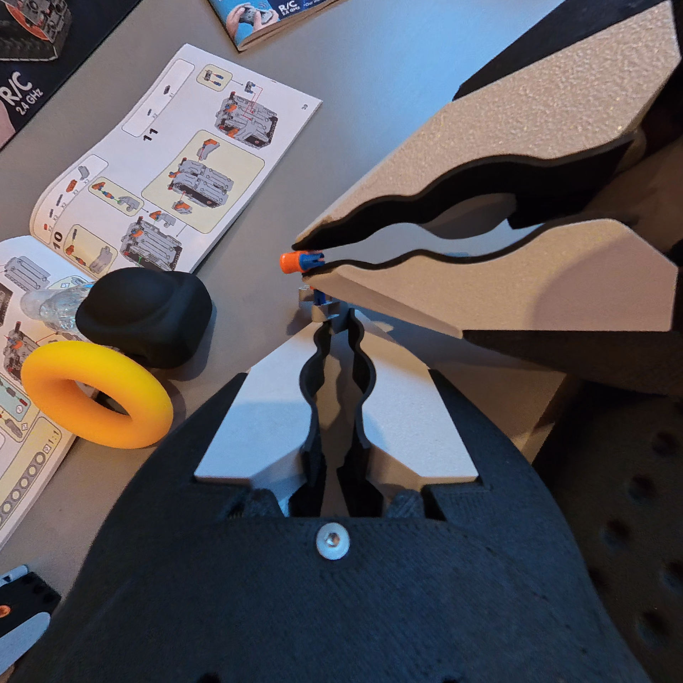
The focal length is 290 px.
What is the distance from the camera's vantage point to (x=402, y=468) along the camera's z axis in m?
0.066

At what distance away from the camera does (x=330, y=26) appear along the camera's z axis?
20.9 cm

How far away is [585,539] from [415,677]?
0.125 metres

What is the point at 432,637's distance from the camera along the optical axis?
40 millimetres

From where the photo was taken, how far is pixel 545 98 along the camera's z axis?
6.6 cm

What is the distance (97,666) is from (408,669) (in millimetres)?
41

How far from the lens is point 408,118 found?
0.617ft

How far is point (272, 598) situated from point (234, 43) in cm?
31.8

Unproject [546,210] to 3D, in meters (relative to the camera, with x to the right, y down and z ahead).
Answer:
(0.065, -0.041, 0.090)

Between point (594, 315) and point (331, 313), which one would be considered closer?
point (594, 315)

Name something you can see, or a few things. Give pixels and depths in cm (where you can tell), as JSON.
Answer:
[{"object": "open instruction booklet", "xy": [177, 159], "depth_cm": 19.8}, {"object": "yellow ring", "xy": [94, 393]}]

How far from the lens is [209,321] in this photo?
176mm

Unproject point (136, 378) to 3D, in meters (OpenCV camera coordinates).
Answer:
(-0.093, 0.017, 0.130)

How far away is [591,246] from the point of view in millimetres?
64

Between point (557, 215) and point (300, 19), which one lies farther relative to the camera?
point (300, 19)

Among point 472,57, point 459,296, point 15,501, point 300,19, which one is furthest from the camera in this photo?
point 300,19

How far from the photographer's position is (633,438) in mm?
121

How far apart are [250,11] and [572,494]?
0.362 metres
